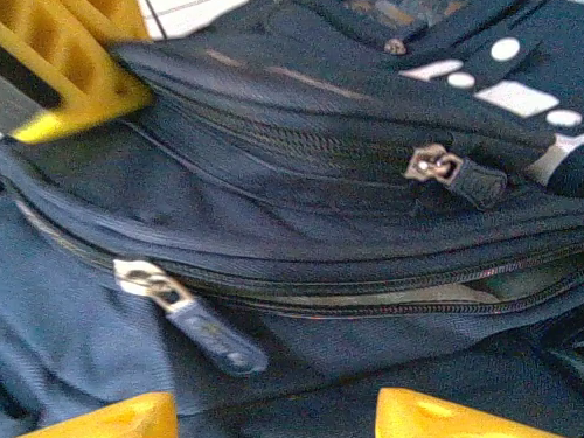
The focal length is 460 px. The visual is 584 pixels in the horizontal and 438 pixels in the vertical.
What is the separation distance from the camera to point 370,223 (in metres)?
0.125

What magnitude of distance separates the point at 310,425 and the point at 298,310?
1.47 inches

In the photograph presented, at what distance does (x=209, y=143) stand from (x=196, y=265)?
0.035 metres

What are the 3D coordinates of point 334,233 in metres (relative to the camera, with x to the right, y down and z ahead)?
(0.011, 0.004, 0.121)

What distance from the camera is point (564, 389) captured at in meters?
0.158

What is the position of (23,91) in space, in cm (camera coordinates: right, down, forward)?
(-6.1, -2.9, 10.3)

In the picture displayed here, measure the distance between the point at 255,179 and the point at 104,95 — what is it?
0.154ft

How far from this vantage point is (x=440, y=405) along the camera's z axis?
0.080m

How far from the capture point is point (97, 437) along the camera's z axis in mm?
67

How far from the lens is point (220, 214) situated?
0.117 m

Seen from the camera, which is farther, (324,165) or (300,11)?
(300,11)

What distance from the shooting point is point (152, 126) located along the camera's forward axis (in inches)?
5.28

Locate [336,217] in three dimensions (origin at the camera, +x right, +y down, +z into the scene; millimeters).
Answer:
(12, 0, 123)

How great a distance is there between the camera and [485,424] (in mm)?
73

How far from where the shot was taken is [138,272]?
109mm

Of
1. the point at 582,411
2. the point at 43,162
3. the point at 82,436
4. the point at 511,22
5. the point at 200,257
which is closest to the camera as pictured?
the point at 82,436

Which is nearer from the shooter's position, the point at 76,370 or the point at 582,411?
the point at 76,370

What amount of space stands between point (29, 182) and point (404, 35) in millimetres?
261

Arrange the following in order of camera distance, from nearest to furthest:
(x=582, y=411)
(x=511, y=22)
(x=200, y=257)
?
(x=200, y=257) < (x=582, y=411) < (x=511, y=22)

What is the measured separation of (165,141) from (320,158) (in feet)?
0.152

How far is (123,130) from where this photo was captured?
0.448 feet

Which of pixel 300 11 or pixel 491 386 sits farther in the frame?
pixel 300 11
